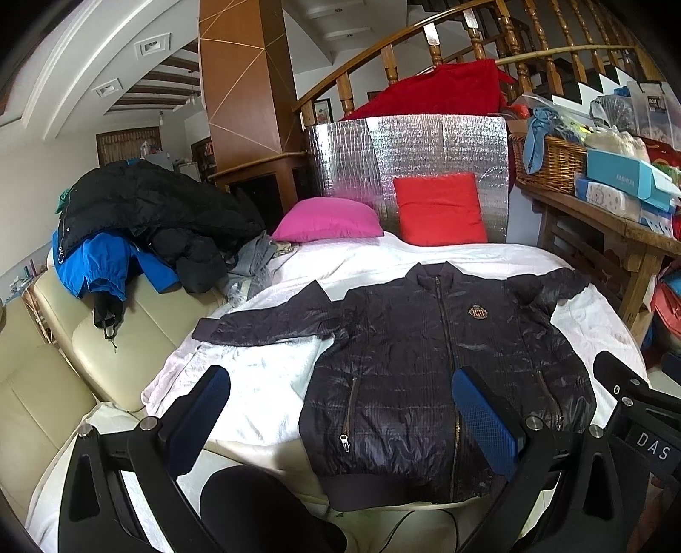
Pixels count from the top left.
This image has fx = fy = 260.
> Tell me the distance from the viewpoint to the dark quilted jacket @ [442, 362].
0.458 m
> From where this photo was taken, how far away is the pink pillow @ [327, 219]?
0.927 m
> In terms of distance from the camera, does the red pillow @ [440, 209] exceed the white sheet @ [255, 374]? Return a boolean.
True
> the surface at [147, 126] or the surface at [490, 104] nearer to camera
The surface at [490, 104]
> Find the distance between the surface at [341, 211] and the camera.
0.949 m
